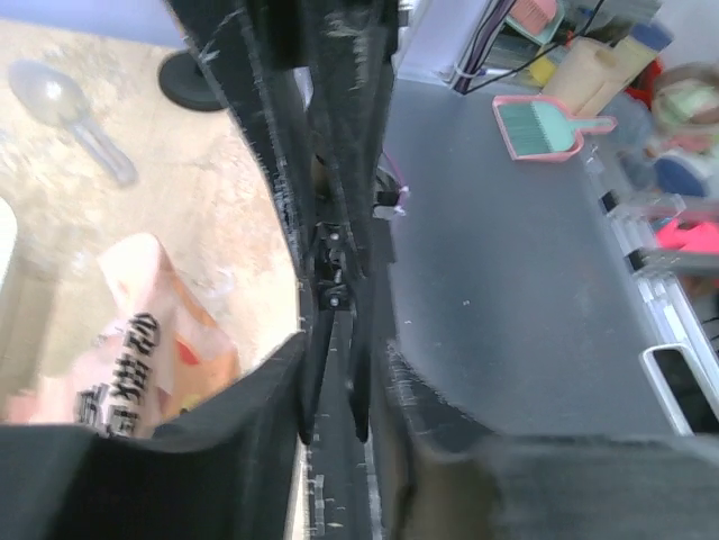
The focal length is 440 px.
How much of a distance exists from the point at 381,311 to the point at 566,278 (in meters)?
0.29

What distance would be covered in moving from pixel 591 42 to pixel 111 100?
0.77 m

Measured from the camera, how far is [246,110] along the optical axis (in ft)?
0.37

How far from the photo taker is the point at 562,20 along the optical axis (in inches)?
36.61

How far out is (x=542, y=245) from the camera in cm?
63.6

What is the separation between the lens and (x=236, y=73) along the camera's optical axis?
0.11 m

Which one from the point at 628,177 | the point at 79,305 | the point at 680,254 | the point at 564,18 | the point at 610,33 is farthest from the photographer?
the point at 610,33

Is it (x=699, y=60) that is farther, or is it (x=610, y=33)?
(x=699, y=60)

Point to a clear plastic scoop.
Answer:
(67, 107)

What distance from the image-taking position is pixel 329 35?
0.332ft

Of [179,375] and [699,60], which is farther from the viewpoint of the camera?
[699,60]

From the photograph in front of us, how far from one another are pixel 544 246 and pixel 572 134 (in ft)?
0.81

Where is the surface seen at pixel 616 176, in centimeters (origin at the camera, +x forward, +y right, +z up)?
(76.7, 44.1, 17.2)

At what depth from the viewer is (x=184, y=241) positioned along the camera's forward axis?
1.626 feet

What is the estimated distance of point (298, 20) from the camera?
10.4 centimetres

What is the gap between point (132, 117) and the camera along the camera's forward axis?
0.56 m

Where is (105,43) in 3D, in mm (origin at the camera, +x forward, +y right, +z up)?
(610, -369, 324)

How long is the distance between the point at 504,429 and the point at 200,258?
388mm
